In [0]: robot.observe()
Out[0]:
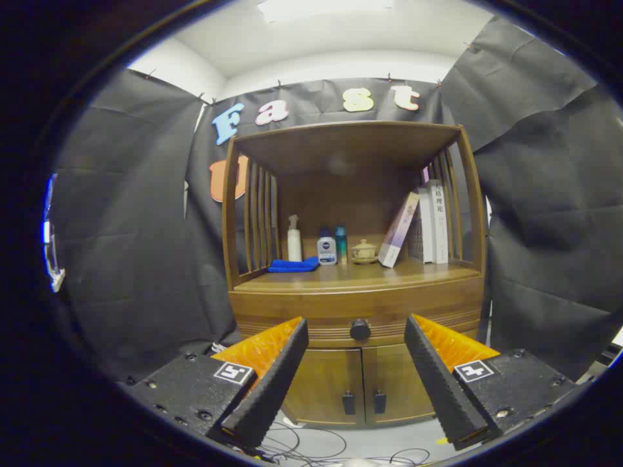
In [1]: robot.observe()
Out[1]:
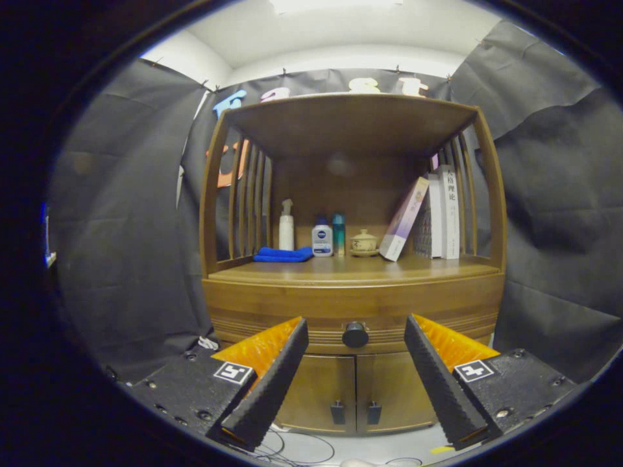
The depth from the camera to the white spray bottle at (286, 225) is 25.2 in.
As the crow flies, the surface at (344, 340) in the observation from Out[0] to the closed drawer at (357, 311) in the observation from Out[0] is 3.2 in.
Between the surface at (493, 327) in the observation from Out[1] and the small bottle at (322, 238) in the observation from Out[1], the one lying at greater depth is the small bottle at (322, 238) in the observation from Out[1].
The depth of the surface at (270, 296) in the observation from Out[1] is 12.5 in.
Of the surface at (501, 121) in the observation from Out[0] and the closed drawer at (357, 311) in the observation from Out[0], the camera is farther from the surface at (501, 121) in the observation from Out[0].
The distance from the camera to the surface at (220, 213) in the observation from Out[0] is 44.9 in.
